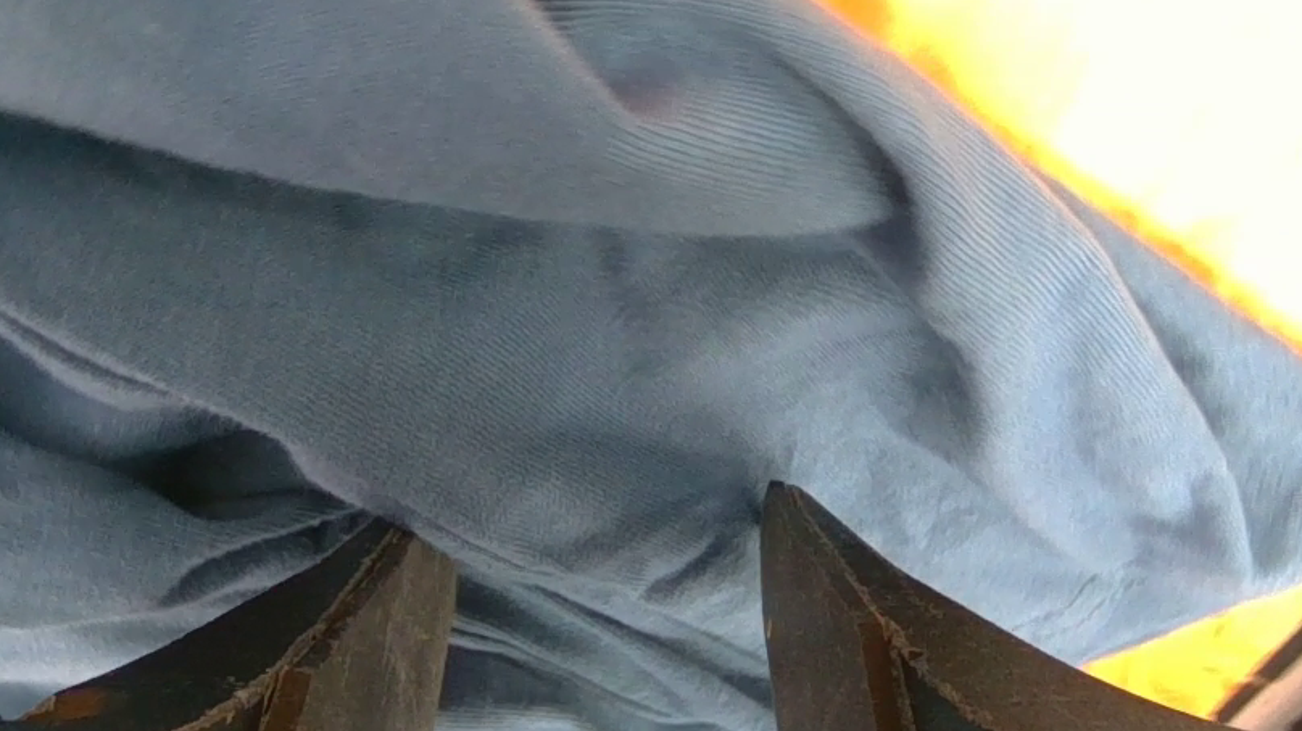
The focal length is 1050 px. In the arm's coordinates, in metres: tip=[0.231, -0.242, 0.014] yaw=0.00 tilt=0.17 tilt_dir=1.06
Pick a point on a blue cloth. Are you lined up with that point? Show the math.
Blue cloth: at (223, 177)
Spot straight below the gripper: (608, 516)
Offset right in the image ≈ -0.041 m
Offset up in the image ≈ 0.055 m
Image right, in the arm's axes = (cos(yaw), sin(yaw)) = (cos(0.00), sin(0.00)) = (1.000, 0.000)
Image up, in the arm's axes = (-sin(yaw), cos(yaw)) = (0.000, 1.000)
Move = offset right × image right + offset up × image up = -0.041 × (1.000, 0.000) + 0.055 × (0.000, 1.000) = (-0.041, 0.055) m
New position = tip + move = (0.231, -0.242) + (-0.041, 0.055) = (0.190, -0.187) m
Length of the move = √((-0.041)² + 0.055²) = 0.069 m
Lined up (within 0.02 m)? 0.069 ≥ 0.02, so no
